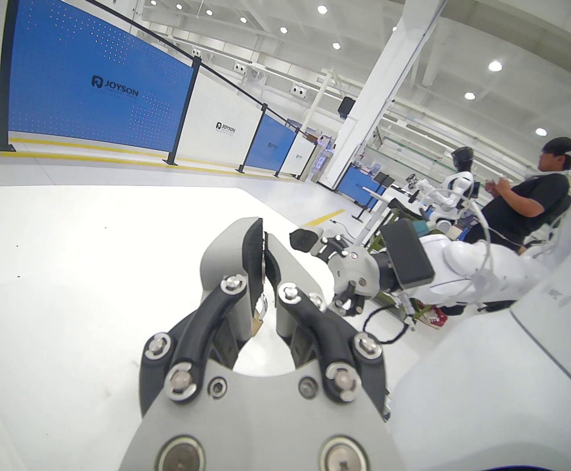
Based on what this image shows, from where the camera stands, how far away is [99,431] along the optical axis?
0.547 ft

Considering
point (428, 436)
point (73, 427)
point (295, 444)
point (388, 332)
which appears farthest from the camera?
point (388, 332)

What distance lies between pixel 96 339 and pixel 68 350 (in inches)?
1.06

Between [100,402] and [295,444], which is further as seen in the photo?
[100,402]

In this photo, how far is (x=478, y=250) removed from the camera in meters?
0.38

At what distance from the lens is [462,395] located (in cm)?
27.8

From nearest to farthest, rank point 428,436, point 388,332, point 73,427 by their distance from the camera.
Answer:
point 73,427
point 428,436
point 388,332

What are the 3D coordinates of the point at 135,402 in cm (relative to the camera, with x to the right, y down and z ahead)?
(-13.3, 16.2, 19.8)

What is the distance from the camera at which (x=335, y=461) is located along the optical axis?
5.0cm

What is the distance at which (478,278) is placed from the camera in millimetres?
361

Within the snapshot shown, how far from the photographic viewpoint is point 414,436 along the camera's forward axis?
292mm

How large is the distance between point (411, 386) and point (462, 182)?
8.144ft

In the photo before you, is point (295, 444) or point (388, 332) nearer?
point (295, 444)

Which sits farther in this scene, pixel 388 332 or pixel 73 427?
pixel 388 332

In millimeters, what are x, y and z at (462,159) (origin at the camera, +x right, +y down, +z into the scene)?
(2075, -849, 2174)

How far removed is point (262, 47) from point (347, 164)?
15.507 feet

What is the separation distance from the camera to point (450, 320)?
2.35 m

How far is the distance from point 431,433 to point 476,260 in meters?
0.29

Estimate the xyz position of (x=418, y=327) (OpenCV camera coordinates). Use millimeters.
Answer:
(1492, 897, 2073)

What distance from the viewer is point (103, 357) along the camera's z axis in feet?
0.71

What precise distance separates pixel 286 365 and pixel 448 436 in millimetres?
232

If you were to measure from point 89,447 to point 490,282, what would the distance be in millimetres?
601

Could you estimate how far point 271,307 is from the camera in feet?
1.33
